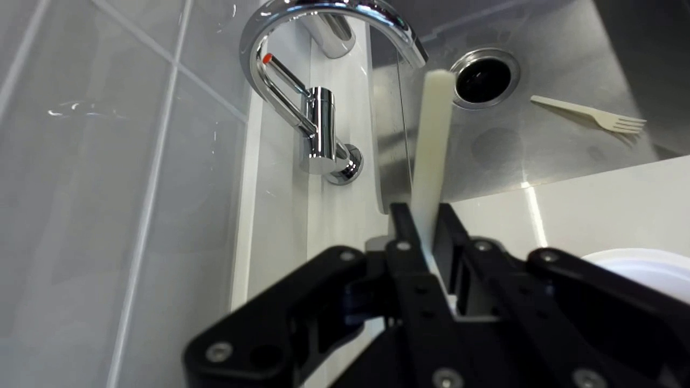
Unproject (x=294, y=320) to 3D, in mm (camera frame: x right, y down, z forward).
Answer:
(-13, 30, 94)

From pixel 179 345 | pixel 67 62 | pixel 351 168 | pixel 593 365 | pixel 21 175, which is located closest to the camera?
pixel 593 365

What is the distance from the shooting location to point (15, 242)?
226 mm

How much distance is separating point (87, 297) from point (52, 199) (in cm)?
6.6

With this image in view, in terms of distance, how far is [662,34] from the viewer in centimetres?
54.8

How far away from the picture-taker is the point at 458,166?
2.025 ft

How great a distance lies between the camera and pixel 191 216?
343 millimetres

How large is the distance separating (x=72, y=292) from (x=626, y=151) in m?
0.609

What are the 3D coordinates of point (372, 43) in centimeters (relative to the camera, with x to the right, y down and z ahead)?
(4.8, -29.4, 77.0)

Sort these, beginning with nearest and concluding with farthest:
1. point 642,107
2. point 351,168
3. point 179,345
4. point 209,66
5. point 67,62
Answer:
point 67,62, point 179,345, point 209,66, point 351,168, point 642,107

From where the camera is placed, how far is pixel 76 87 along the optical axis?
273 millimetres

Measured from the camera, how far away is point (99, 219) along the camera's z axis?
0.271m

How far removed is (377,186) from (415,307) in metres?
0.377

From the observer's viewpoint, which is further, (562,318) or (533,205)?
(533,205)

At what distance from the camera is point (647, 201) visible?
340mm

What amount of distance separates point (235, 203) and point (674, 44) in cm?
61.1

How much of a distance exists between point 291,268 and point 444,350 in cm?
37.2

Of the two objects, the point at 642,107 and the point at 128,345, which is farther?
the point at 642,107

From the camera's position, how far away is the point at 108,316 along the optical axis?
0.867 feet

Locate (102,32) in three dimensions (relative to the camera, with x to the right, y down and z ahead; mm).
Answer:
(-185, -123, 299)

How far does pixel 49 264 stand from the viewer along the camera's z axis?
239 millimetres

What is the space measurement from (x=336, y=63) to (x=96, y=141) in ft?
1.190

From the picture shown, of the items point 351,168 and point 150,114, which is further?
point 351,168
